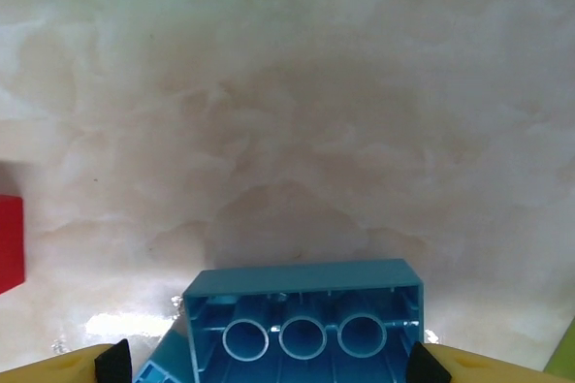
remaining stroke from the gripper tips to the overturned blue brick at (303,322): 1.4 cm
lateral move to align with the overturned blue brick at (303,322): 1.0 cm right
